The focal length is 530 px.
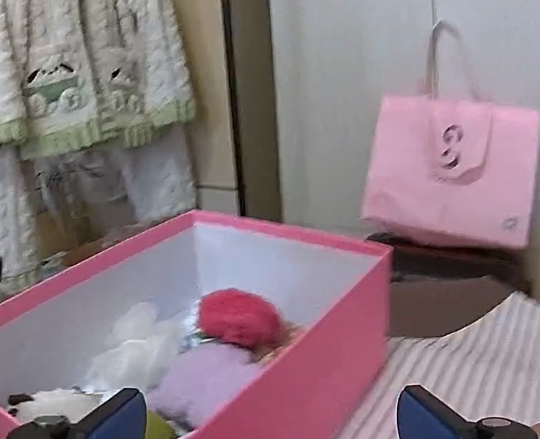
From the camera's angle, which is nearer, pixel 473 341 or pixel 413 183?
pixel 473 341

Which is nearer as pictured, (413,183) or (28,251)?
(413,183)

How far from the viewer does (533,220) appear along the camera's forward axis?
1010 millimetres

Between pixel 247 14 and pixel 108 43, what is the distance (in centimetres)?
36.9

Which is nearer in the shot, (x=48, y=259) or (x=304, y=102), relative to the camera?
(x=304, y=102)

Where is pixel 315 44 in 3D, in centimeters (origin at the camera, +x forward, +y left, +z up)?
(109.5, -9.5, 37.0)

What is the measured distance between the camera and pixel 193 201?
1.468 m

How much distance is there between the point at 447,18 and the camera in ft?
3.163

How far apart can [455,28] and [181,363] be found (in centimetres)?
86.5

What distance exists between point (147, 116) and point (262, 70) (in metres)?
0.339

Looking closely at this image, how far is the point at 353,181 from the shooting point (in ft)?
3.786

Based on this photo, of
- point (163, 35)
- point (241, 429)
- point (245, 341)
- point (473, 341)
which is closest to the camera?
point (241, 429)

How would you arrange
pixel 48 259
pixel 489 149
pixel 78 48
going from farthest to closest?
pixel 48 259 → pixel 78 48 → pixel 489 149

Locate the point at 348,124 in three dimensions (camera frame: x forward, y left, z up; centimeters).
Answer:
(111.7, -16.5, 20.2)

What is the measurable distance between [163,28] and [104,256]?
932 millimetres

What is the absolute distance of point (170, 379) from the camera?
37.6 centimetres

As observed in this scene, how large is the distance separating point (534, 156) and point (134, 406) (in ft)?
2.994

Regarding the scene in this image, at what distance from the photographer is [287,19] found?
1104 millimetres

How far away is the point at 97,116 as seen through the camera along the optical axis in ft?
3.687

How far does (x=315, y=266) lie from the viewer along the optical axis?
45.0 cm

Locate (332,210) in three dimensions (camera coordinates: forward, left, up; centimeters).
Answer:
(119.5, -13.9, 2.0)

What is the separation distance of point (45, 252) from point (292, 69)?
0.918 m

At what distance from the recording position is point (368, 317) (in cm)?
38.7
